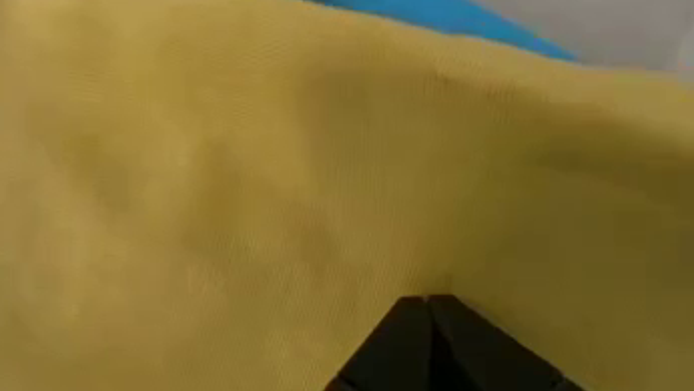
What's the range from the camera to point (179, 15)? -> Approx. 112 millimetres.
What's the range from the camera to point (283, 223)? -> Approx. 113 millimetres.
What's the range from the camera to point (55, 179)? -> Approx. 118 millimetres.
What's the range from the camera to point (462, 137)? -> Approx. 106 millimetres.
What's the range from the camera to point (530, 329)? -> Approx. 112 millimetres.
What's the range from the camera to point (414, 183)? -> Approx. 110 millimetres.
